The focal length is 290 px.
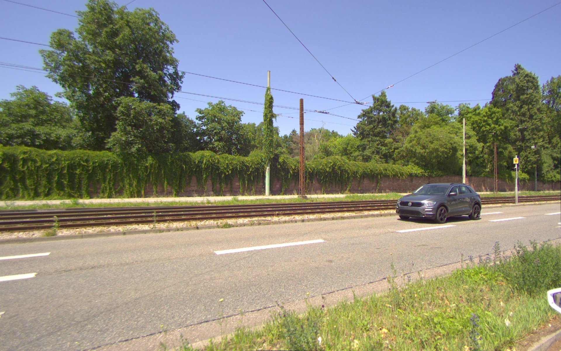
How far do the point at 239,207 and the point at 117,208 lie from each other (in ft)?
18.8

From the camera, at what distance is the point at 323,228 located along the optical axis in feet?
29.4

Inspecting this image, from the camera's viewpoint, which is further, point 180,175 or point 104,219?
point 180,175

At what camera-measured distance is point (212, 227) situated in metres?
9.10

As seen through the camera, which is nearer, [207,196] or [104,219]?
[104,219]

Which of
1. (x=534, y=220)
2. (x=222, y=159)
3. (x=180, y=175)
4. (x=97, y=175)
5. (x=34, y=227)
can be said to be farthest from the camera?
(x=222, y=159)

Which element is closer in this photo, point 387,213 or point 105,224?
point 105,224

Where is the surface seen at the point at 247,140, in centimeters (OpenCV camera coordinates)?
(-333, -339, 2725)

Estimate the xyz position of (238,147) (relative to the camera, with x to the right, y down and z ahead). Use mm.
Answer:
(-4384, -2850, 28442)

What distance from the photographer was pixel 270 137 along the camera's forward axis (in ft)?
80.7

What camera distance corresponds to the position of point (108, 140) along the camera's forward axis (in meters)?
18.6

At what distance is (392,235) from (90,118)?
22.7 m

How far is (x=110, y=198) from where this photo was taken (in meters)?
17.7

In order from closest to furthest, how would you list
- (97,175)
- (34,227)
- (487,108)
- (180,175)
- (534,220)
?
1. (34,227)
2. (534,220)
3. (97,175)
4. (180,175)
5. (487,108)

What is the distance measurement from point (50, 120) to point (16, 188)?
10222mm

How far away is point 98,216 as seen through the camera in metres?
10.6

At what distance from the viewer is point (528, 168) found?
54628mm

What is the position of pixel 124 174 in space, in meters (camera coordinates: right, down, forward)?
(-10.64, -0.23, 19.31)

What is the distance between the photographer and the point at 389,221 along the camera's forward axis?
10.8m

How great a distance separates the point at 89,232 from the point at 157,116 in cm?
1349

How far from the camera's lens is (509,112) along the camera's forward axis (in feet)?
182

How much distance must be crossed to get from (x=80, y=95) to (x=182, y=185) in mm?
10535

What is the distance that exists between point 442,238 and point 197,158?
58.8 feet
